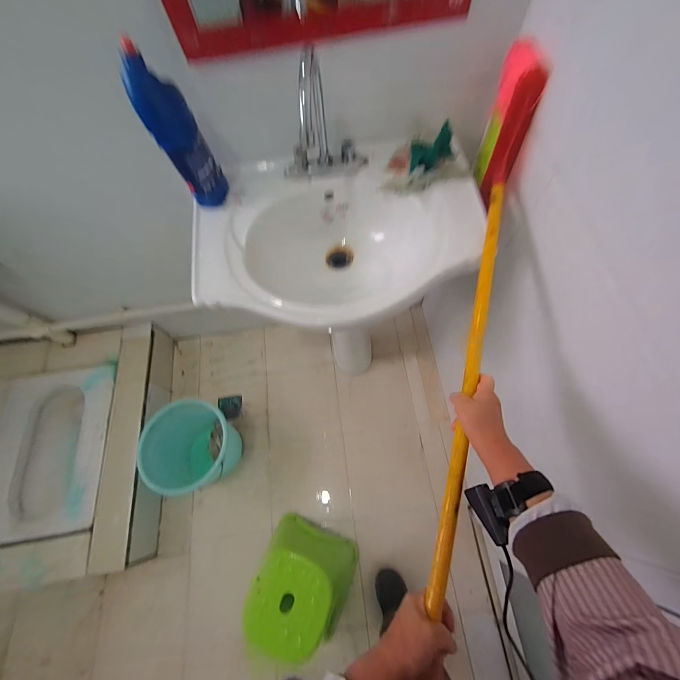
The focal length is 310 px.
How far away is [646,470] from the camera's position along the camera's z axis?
16.55 inches

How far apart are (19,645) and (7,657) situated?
0.038 m

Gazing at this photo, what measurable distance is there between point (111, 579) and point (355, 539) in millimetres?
884

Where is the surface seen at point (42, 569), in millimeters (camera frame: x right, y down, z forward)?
(-925, 716, 957)

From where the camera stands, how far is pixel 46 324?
46.53 inches

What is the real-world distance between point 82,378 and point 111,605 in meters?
0.836

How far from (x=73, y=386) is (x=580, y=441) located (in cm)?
166.8

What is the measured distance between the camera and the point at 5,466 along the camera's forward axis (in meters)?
1.106

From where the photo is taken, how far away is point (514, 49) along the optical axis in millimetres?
527

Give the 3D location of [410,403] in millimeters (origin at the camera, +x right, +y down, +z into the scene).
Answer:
(290, 258, 1257)

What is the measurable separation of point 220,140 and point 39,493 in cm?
143.5

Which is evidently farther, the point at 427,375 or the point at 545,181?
the point at 427,375

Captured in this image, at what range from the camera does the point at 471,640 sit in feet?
3.172

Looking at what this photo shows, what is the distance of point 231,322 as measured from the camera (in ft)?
4.650

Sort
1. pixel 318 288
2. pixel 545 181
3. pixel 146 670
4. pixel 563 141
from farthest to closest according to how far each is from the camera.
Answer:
pixel 146 670
pixel 318 288
pixel 545 181
pixel 563 141

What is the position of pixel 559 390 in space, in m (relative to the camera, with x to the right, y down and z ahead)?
(0.406, 0.094, 0.569)

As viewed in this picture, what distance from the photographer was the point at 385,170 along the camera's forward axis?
0.674m

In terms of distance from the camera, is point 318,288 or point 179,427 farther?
point 179,427

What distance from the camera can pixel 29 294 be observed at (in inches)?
44.05

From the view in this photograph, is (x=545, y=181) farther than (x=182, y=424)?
No

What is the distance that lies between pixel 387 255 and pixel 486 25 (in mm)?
466

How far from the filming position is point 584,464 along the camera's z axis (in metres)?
0.520

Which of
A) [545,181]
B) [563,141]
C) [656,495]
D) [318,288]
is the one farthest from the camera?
[318,288]
